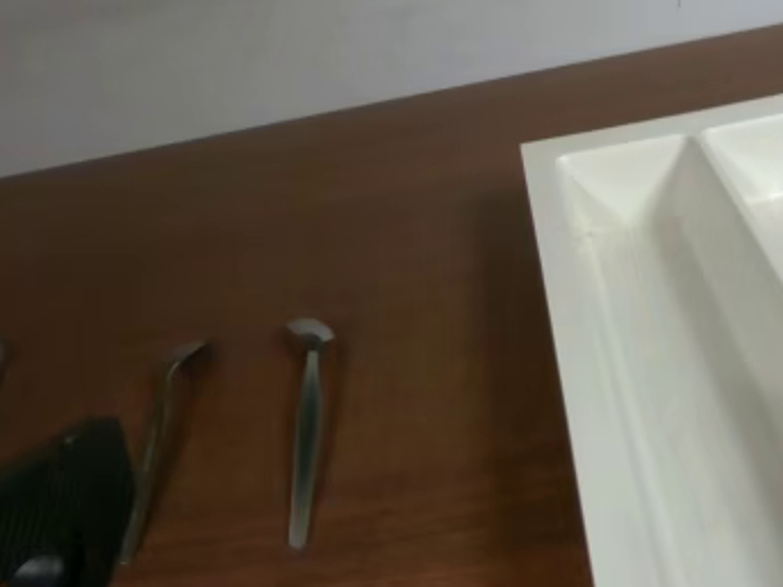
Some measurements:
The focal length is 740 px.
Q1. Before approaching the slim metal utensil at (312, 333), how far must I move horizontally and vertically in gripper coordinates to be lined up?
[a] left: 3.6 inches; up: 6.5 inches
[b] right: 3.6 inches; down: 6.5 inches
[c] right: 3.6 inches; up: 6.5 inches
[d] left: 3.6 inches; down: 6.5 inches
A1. [d]

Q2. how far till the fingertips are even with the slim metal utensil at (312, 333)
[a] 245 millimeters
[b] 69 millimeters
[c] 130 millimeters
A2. [a]

